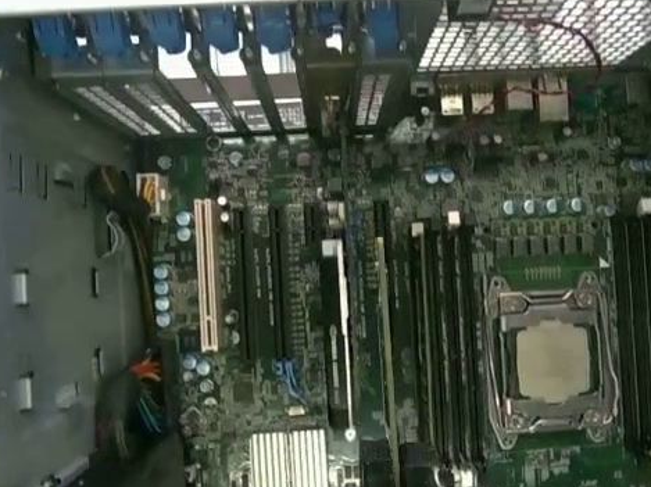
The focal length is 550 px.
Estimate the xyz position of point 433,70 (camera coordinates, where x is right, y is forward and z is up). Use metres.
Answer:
(0.058, 0.291, 0.092)

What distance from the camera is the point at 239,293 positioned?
0.32 metres

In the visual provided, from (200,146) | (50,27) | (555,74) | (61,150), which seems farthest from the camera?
(200,146)

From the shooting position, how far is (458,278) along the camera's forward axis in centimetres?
32.2

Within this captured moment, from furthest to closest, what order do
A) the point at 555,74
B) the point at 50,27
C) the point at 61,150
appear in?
the point at 555,74
the point at 61,150
the point at 50,27

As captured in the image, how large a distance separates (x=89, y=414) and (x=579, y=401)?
0.26 meters

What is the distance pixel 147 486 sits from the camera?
0.816 feet

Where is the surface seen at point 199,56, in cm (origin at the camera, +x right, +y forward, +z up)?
(-5.0, 22.2, 7.4)

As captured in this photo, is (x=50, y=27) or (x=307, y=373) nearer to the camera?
(x=50, y=27)

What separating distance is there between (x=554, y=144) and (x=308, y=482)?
0.25 metres

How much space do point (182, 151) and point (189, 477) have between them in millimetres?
191

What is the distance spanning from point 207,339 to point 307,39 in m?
0.17

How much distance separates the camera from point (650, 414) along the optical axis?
0.31 metres

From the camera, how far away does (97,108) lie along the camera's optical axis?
10.36 inches

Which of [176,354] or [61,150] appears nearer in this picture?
[61,150]

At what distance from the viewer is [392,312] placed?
322 millimetres

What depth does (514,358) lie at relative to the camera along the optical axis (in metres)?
0.32

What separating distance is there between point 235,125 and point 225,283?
9.1 centimetres

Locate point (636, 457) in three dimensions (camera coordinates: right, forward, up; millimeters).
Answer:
(186, 313, -128)

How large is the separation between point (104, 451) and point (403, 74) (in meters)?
0.21

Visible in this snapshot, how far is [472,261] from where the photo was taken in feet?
1.05

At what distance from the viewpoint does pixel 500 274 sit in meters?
0.32

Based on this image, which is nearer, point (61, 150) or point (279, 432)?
point (61, 150)
